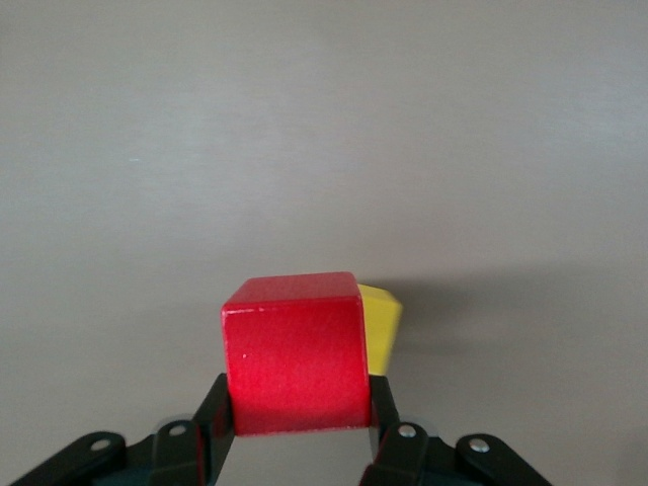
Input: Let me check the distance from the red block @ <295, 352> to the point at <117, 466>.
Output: 2.3 in
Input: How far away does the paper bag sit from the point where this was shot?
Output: no paper bag in this image
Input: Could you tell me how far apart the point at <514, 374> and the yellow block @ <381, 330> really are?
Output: 5.4 in
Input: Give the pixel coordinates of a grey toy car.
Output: not in frame
